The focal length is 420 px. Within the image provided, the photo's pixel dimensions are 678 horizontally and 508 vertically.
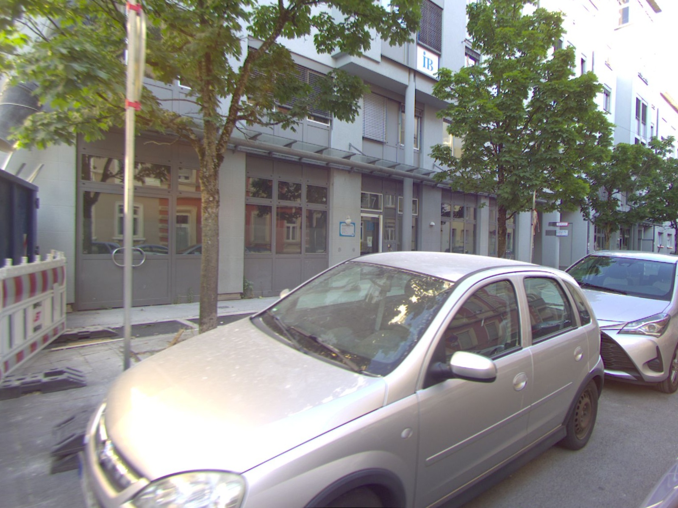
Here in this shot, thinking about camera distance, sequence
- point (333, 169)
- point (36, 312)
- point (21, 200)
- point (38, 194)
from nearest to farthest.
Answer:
point (36, 312) < point (21, 200) < point (38, 194) < point (333, 169)

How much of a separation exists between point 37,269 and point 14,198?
5.28 feet

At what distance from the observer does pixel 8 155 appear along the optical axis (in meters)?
7.35

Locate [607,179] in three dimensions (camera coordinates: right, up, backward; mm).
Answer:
(9995, 2690, -15302)

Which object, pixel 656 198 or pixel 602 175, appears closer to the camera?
pixel 602 175

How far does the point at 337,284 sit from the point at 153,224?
7.39 m

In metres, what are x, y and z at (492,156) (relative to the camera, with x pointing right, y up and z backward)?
(3.30, 2.01, -8.88)

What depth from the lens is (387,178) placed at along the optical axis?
13563 mm

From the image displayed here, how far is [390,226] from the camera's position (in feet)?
54.9

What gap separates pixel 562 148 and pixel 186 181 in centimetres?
1141

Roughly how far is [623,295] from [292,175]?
815cm

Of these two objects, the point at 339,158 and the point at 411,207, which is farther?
the point at 411,207

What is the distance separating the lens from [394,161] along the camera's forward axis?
13810 mm

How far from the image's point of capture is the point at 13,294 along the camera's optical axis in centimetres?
409

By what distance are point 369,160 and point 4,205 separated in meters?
8.14

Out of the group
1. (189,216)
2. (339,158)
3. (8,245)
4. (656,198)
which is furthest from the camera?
(656,198)

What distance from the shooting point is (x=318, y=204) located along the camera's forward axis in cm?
1180

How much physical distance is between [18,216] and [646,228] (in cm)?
4049

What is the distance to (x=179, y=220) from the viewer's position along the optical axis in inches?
847

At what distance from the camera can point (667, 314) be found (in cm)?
449

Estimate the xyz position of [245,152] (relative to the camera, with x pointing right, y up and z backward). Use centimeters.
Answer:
(-225, 236, -1016)

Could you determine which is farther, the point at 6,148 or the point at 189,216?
the point at 189,216

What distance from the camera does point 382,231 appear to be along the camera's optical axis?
1347 centimetres
